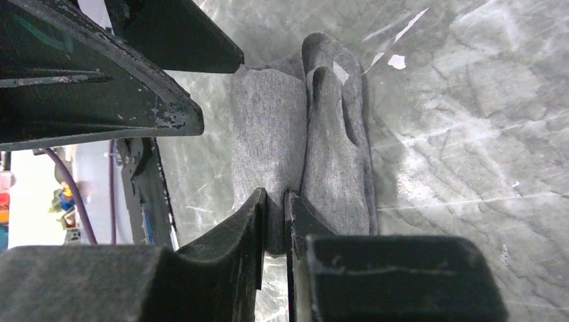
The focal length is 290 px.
- camera to the white fleck near (396, 62) distance pls
Use meters. Return JSON.
- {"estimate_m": 0.130}
- How much left-right adjustment before the fingers are lined up with the grey cloth near (301, 145), in meters? Return JSON. Positive means left.
- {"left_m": -0.012}
- At what distance from the camera does the grey cloth near (301, 145) appear, in meters? Return JSON.
- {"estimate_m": 0.149}
- Left or right of the gripper: the white fleck near (396, 62)? Return JSON.
- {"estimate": "right"}
